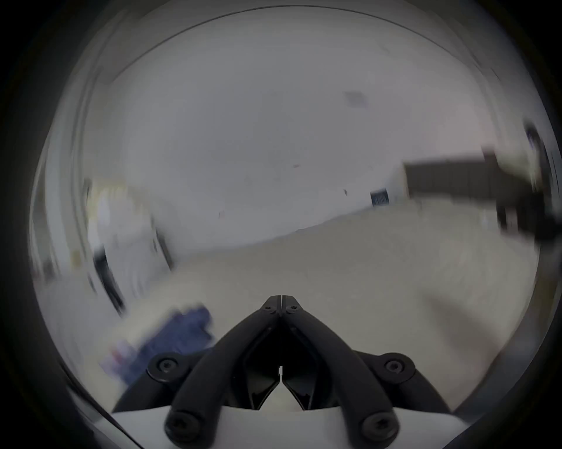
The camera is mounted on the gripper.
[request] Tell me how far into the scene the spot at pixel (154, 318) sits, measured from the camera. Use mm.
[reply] 456 mm
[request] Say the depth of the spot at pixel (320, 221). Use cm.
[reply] 125.4 cm
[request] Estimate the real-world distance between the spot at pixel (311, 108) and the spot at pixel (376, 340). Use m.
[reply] 1.414 m
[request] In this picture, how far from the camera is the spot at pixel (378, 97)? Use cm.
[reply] 103.7 cm
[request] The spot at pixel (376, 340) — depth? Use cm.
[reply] 23.0 cm
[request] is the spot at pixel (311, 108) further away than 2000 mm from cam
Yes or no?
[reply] no
